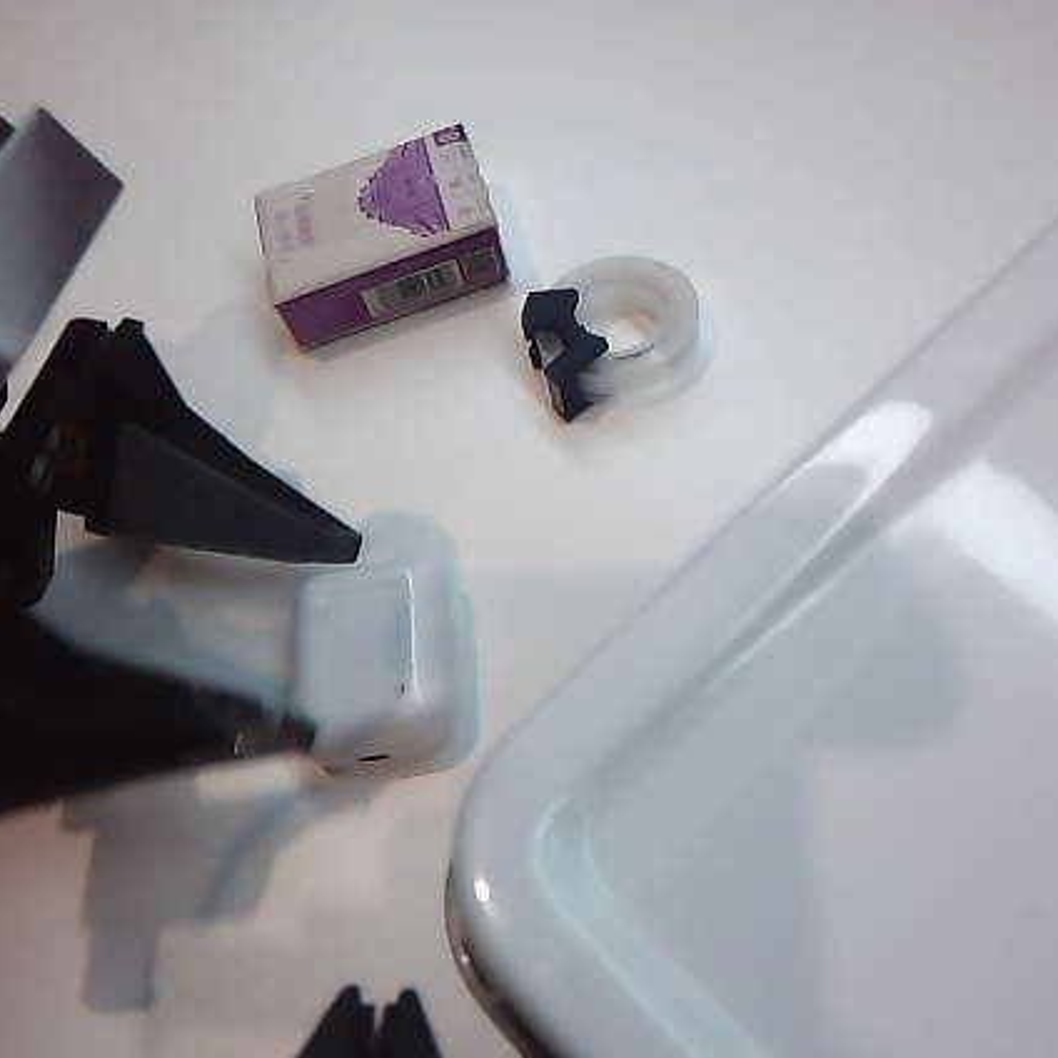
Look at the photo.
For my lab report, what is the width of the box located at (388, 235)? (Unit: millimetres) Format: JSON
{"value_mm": 72}
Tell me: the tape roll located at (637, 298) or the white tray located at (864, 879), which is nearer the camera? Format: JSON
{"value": "white tray"}
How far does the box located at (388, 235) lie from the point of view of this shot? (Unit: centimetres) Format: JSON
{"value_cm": 35.0}
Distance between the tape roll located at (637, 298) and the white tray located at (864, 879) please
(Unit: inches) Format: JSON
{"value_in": 7.0}
